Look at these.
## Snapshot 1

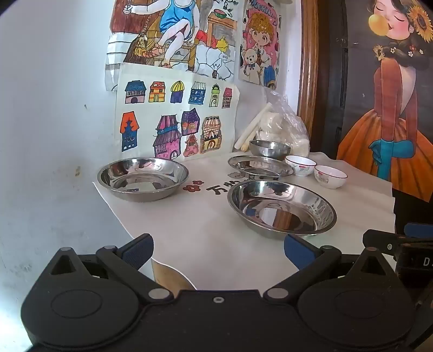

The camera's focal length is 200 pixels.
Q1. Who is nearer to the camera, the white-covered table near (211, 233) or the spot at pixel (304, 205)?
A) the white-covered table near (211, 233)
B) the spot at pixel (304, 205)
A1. A)

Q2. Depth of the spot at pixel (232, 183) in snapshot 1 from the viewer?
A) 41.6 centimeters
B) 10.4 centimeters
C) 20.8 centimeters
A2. A)

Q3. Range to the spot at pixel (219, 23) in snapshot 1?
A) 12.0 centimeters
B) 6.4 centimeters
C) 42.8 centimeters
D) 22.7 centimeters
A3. C)

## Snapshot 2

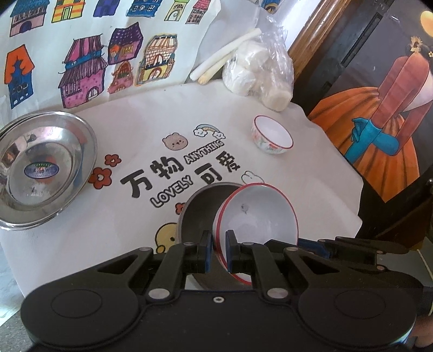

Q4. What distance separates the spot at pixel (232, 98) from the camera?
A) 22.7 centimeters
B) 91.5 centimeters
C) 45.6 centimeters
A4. C)

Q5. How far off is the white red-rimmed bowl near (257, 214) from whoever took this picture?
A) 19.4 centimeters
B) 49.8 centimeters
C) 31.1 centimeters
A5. A)

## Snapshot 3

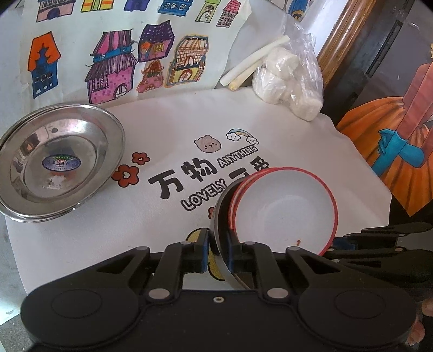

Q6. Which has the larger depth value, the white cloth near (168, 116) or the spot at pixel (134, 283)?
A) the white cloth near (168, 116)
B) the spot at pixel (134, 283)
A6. A)

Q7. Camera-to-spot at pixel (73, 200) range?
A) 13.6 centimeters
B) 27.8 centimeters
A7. A)

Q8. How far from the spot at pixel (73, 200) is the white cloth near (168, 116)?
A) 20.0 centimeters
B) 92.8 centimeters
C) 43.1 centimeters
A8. A)

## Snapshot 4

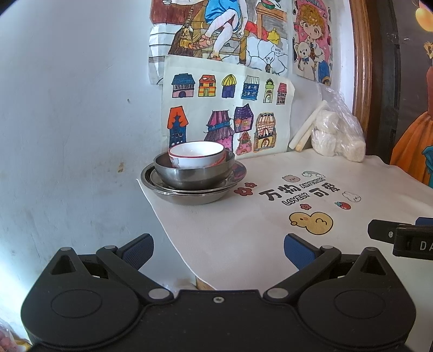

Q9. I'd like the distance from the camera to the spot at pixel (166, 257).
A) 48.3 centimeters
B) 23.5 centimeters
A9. A)

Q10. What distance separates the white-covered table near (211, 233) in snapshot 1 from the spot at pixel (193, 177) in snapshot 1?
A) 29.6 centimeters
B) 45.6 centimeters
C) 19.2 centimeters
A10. C)

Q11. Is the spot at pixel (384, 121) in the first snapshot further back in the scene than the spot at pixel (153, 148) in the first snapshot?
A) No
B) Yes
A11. B)

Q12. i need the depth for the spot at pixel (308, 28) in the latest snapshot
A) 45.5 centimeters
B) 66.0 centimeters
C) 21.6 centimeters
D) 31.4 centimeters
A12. A)

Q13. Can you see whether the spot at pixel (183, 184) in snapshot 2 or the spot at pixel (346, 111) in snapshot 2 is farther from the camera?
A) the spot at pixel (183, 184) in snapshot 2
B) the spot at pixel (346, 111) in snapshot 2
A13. B)

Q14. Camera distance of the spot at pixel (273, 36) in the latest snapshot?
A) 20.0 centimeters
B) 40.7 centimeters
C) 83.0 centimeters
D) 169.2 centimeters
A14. B)

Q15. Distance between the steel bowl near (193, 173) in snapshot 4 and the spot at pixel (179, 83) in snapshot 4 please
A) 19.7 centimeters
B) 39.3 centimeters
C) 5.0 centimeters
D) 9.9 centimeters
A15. A)

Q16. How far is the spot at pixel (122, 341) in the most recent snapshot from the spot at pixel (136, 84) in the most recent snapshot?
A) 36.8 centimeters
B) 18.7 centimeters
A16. A)

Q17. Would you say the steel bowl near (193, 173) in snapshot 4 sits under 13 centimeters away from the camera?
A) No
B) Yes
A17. A)

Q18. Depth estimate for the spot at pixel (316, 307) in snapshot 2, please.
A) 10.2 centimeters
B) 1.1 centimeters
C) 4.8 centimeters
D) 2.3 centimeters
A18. C)

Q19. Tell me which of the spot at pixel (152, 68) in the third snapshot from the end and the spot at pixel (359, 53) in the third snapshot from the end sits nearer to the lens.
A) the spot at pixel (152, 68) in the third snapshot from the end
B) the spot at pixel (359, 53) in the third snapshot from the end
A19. A)

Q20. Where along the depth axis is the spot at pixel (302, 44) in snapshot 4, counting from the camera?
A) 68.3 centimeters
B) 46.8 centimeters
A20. B)

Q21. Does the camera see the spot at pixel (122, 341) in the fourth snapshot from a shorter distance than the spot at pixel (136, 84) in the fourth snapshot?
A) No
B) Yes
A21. B)

